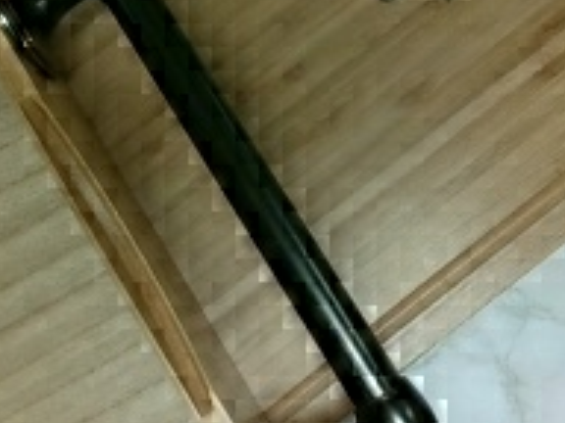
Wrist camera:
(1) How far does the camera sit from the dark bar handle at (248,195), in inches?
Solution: 14.6 in
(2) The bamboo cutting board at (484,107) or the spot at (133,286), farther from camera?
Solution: the bamboo cutting board at (484,107)
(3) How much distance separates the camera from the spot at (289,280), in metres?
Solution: 0.368 m
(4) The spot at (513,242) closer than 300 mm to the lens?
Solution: no
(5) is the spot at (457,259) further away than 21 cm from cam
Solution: yes
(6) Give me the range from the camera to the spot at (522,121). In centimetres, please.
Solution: 42.8 cm
